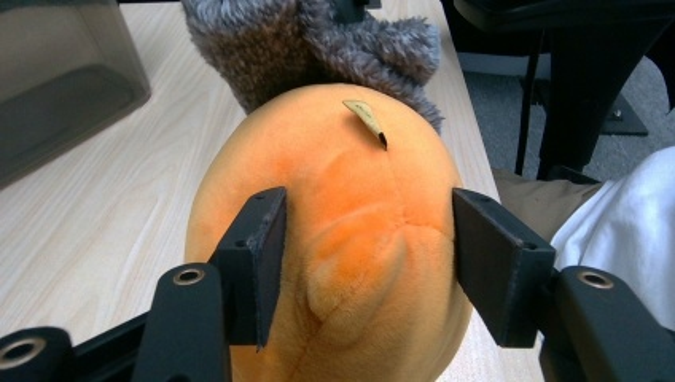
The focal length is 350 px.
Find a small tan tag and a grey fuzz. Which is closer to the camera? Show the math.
Small tan tag: at (363, 116), depth ≈ 9.5 cm
Grey fuzz: at (319, 48), depth ≈ 12.6 cm
Depths: 9.5 < 12.6
Answer: small tan tag
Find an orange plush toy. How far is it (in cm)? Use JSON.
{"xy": [351, 239], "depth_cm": 8.3}
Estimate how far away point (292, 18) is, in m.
0.118
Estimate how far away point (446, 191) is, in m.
0.096
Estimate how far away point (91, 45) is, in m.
0.258
